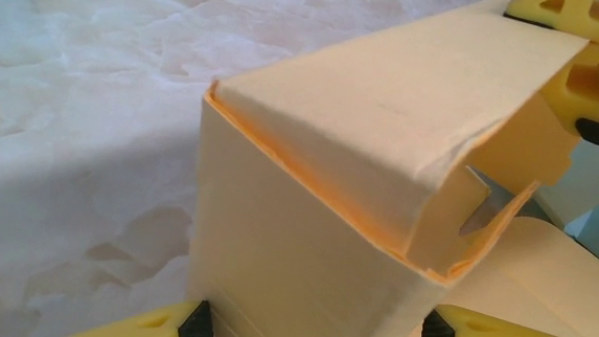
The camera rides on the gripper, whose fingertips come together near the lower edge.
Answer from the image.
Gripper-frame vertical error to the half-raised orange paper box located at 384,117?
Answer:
5.4 cm up.
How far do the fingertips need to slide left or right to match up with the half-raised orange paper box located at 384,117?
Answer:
0.9 cm to the right.
